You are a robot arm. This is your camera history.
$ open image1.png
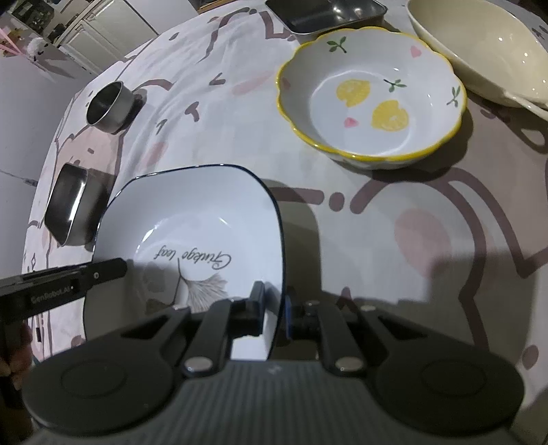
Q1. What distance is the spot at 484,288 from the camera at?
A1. Around 14.7 cm

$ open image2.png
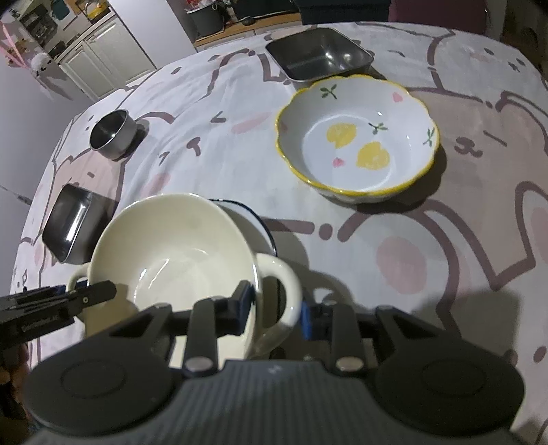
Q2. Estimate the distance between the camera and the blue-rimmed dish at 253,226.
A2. Around 17.4 cm

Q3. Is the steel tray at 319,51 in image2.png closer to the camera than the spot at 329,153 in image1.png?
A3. No

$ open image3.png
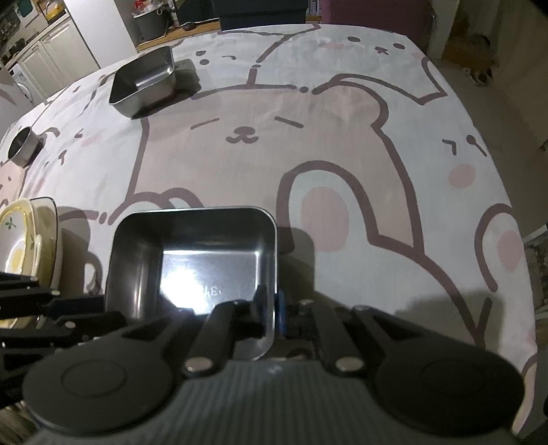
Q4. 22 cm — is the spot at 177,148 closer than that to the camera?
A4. No

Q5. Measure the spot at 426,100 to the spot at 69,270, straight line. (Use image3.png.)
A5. Around 50.6 cm

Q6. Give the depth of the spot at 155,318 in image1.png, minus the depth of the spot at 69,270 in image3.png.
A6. -14.5 cm

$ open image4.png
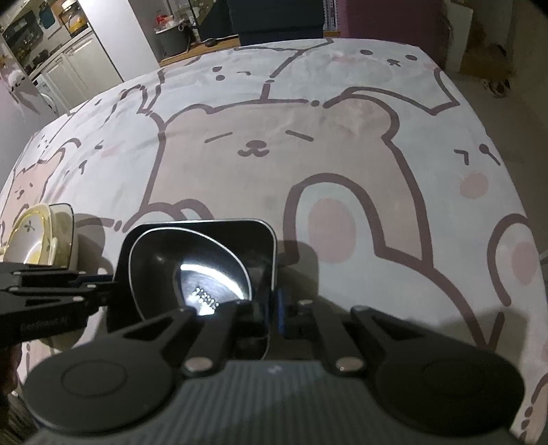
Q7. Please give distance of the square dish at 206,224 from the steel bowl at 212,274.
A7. Around 3.8 cm

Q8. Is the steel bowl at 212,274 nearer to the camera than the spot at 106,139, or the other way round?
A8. The steel bowl at 212,274

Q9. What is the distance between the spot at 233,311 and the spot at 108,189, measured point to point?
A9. Around 31.4 cm

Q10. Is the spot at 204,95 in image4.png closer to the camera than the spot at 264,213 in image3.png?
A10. No

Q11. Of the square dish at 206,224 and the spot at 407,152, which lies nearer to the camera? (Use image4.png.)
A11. The square dish at 206,224

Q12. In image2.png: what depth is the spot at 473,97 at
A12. Around 22.4 cm

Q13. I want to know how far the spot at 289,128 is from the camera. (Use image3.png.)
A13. Around 26.4 cm

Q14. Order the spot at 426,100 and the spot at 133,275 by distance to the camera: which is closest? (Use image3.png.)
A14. The spot at 133,275

